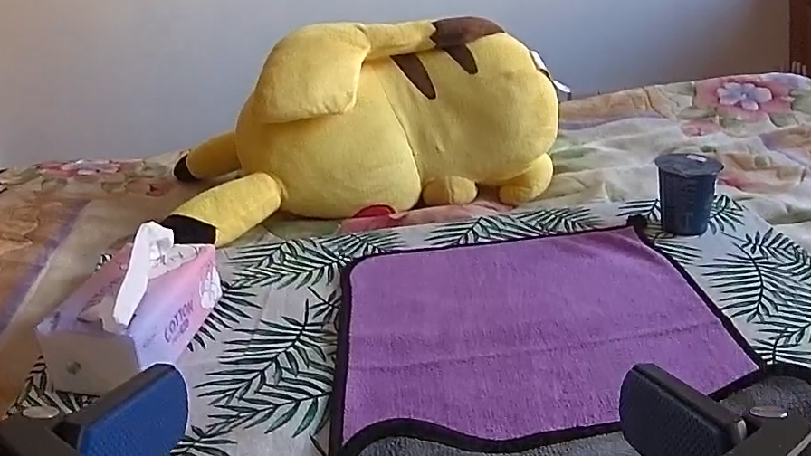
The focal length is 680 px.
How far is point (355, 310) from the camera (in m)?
0.527
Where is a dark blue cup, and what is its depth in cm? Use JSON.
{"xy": [685, 173], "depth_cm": 59.5}
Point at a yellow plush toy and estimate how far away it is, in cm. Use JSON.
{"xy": [354, 116], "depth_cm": 74.3}
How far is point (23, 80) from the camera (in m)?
1.689
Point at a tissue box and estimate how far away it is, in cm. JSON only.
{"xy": [87, 356], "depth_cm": 42.5}
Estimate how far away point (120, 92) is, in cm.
174.0
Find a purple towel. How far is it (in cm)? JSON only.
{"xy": [504, 345], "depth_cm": 46.7}
